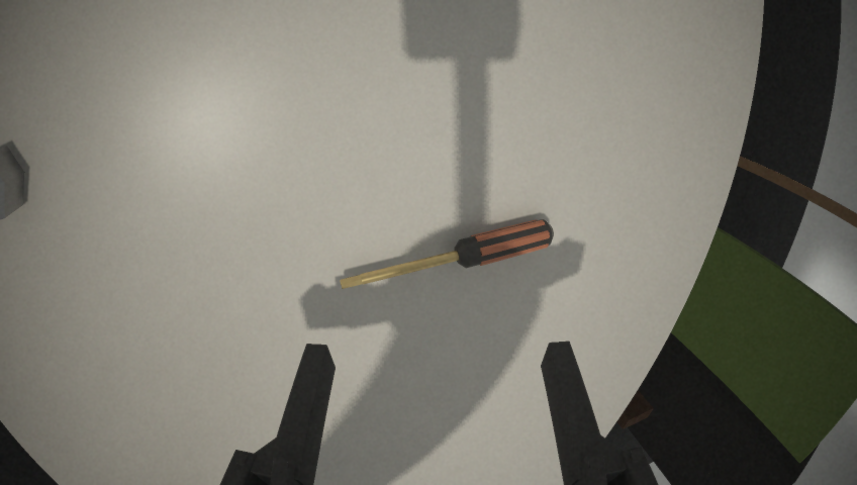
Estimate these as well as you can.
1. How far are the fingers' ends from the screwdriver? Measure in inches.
Approximately 2.2 in
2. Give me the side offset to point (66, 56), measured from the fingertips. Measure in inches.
Left by 6.3 in
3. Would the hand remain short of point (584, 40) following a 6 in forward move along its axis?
Nope
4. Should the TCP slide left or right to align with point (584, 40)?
Right
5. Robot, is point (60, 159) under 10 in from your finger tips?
Yep
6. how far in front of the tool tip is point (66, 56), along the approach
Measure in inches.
Approximately 1.3 in
